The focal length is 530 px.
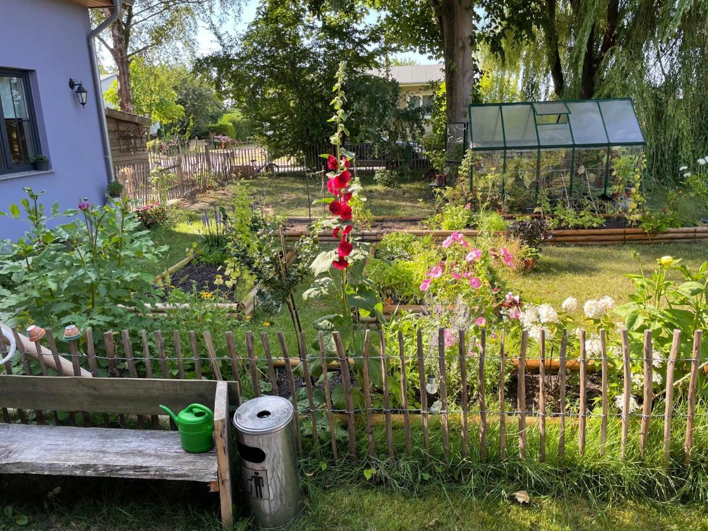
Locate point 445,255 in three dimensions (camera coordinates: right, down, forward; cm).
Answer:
(107, -11, 616)

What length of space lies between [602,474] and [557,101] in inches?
347

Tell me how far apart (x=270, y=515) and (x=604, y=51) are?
14342 mm

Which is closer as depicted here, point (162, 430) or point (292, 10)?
point (162, 430)

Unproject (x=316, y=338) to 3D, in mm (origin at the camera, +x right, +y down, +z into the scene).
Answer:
(-223, 437, 3125)

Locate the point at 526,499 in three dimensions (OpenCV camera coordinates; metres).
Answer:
(0.89, 1.21, 2.72)

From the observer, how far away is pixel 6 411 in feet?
10.0

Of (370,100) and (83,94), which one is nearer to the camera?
(83,94)

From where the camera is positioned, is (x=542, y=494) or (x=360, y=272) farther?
(x=360, y=272)

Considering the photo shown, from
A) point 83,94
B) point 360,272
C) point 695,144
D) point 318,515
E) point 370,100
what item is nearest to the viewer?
point 318,515

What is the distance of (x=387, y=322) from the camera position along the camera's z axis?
14.2ft

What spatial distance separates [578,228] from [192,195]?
9.49 m

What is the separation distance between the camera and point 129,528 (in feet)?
8.65

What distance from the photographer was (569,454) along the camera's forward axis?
2881 millimetres

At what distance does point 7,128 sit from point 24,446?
20.7ft

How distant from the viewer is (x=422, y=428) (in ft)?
10.0

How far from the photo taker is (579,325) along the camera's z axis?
15.6 feet

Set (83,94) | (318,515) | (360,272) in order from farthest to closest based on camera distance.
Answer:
(83,94), (360,272), (318,515)

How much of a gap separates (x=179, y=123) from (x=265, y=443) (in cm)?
3529

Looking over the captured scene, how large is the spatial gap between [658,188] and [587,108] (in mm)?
3624

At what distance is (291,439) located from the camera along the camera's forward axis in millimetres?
2615

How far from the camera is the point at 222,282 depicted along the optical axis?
5.53 metres

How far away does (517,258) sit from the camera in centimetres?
640
